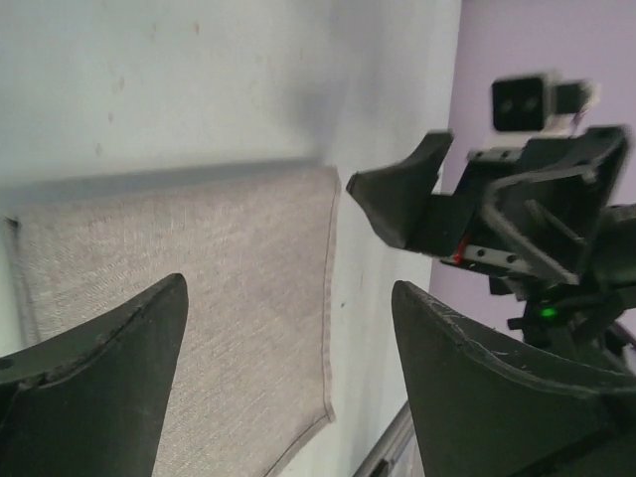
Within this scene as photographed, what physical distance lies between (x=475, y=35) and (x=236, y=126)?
0.619 metres

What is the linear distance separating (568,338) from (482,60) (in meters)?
0.539

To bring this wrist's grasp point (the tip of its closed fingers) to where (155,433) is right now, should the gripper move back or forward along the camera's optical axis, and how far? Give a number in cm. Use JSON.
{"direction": "back", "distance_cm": 3.5}

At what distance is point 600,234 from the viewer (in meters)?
0.314

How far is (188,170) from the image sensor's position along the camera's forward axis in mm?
222

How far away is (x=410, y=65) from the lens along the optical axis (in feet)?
1.660

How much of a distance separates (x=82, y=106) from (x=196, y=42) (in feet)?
0.243

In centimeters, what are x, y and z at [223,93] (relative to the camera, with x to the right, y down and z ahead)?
(-5.3, -8.1, 23.6)

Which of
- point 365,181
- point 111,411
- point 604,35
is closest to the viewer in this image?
point 111,411

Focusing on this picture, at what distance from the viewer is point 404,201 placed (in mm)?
308

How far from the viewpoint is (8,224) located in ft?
0.482

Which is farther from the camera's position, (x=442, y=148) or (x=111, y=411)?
(x=442, y=148)

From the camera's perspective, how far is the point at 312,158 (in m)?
0.335

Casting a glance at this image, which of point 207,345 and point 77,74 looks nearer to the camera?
point 77,74

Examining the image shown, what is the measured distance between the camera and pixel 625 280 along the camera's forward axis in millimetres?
315

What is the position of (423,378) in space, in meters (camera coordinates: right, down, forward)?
(0.028, 0.038, 0.116)

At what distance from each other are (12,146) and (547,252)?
0.825ft

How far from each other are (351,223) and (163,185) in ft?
0.787

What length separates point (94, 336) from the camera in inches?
3.53

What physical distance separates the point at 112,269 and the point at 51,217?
0.116ft

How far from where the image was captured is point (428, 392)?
11.3cm

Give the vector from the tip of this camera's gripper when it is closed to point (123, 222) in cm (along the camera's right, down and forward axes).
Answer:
(-7.7, -2.6, 3.8)

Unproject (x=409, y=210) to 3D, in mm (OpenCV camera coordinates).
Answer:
(66, -21, 314)

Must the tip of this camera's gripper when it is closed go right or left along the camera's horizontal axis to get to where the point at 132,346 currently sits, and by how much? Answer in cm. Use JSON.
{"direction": "left", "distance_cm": 3.3}

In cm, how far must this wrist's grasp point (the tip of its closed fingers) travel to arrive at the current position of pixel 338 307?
27.9

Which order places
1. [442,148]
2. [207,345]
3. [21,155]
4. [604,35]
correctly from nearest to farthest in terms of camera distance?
[21,155] < [207,345] < [442,148] < [604,35]

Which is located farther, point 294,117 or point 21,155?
point 294,117
